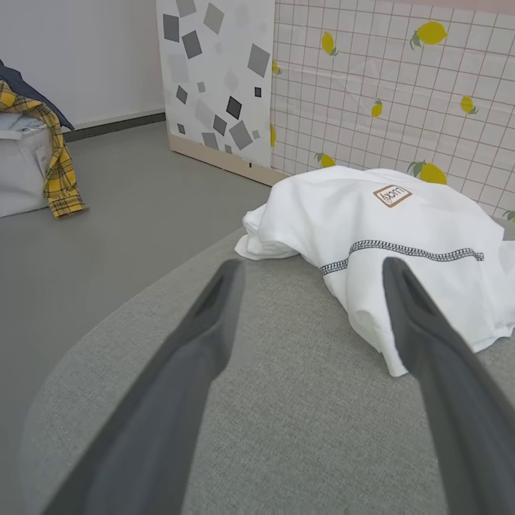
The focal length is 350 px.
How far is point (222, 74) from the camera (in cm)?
120.3
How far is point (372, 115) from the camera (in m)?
0.993
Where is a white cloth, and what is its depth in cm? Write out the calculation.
Location: (337, 208)
Endpoints: (293, 176), (497, 338)
Span in pixels = sqrt((497 - 293)**2 + (338 - 176)**2) = 260 px
Real span ~ 22.0 cm
Distance = focal length * real span / span in pixels = 350 * 22.0 / 260 = 29.6 cm
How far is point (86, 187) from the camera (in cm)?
126.0
